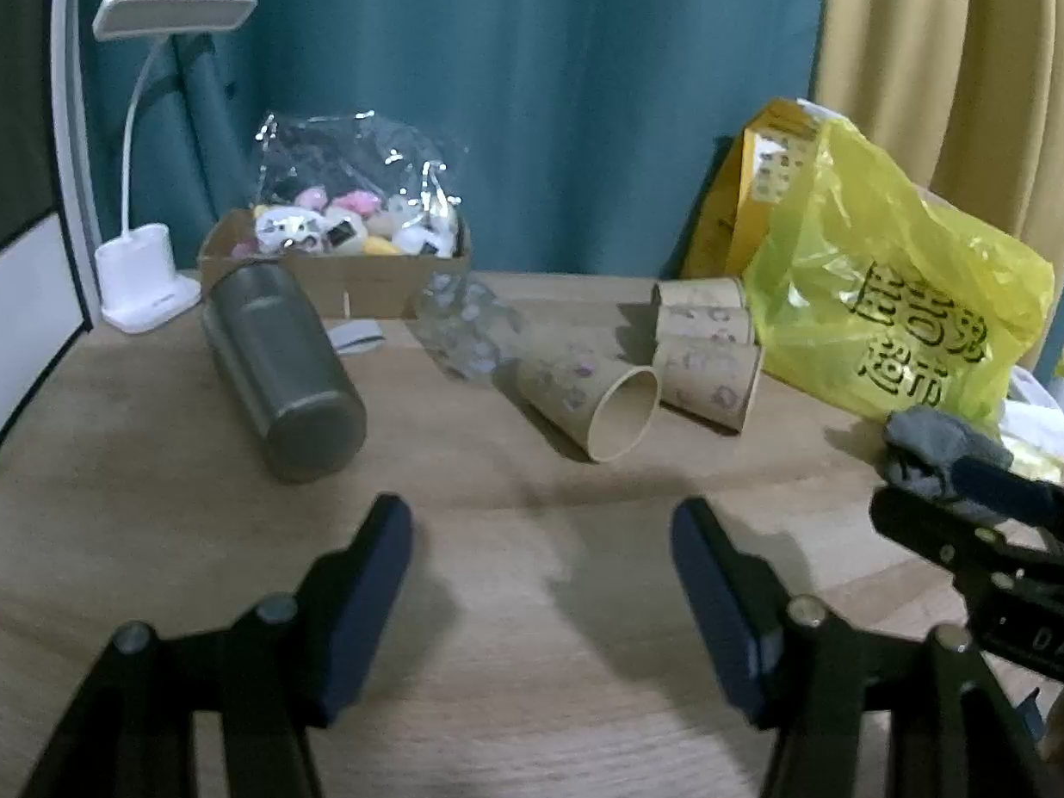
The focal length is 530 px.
**Question:** Going left to right through the image, is the white desk lamp the first of the paper cup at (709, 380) and the white desk lamp you would count?
A) no
B) yes
**Answer:** B

**Question:** Would nudging the paper cup leftward in the camera's view give it more room from the white desk lamp?
A) no
B) yes
**Answer:** A

**Question:** Someone sees this photo reflected in a mirror. Which half, left or right, should they look at to find the grey metal flask?
A) right
B) left
**Answer:** A

